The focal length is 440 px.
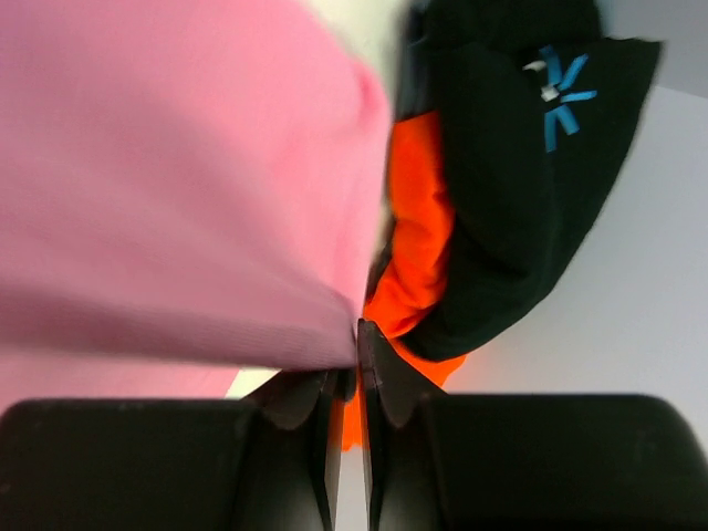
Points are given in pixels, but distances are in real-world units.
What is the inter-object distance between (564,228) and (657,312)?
0.571ft

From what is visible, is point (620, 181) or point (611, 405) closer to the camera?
point (611, 405)

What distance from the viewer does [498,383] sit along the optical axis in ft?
1.29

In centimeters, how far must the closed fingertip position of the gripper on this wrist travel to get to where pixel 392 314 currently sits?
14.7

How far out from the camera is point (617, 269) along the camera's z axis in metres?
0.37

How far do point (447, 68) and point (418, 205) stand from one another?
0.258ft

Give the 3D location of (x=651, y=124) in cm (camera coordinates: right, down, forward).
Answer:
(26.3, -12.2, 37.6)

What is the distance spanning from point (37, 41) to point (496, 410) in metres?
0.14

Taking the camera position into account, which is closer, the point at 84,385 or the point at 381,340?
the point at 381,340

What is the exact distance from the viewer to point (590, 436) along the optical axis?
0.03 meters

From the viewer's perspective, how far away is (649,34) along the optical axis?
0.33 meters

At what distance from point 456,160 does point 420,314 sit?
0.12 meters

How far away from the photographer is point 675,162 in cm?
36.3

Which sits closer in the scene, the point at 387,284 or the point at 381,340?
the point at 381,340

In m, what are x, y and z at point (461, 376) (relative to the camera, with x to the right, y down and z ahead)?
(0.105, 0.106, 0.409)

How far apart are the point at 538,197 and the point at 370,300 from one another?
0.13m

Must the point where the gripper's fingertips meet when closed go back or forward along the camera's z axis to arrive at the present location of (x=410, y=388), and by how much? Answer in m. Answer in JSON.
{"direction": "back", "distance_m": 0.067}

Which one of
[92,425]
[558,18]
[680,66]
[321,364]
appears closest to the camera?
[92,425]

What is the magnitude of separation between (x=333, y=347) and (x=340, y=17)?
135 millimetres

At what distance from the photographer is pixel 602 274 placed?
37.3cm

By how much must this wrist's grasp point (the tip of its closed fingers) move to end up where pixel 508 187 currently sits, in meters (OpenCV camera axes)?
(0.074, -0.057, 0.056)

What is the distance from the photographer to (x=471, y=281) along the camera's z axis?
0.25m

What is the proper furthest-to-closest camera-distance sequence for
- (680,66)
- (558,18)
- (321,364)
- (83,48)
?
(680,66) → (558,18) → (83,48) → (321,364)

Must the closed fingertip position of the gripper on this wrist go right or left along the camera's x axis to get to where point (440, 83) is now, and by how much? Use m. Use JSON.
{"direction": "right", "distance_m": 0.039}

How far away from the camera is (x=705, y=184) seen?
350mm

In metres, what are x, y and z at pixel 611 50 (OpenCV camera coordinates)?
(0.137, -0.112, 0.226)

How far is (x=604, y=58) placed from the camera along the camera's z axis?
225 millimetres
